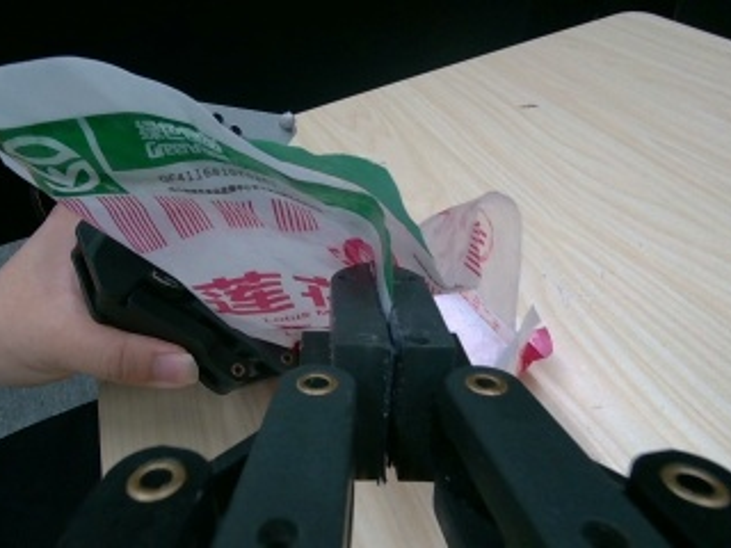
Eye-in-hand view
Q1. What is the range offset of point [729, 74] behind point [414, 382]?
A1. Measured from the camera, point [729, 74] sits behind point [414, 382] by 14.2 inches.

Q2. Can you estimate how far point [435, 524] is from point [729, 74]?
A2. Going straight from point [729, 74] to point [435, 524] covers 17.8 inches.

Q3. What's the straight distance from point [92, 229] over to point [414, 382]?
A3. A straight line from point [92, 229] to point [414, 382] would be 5.9 inches long.

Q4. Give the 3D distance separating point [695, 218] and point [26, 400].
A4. Point [695, 218] and point [26, 400] sit about 49.9 inches from each other.

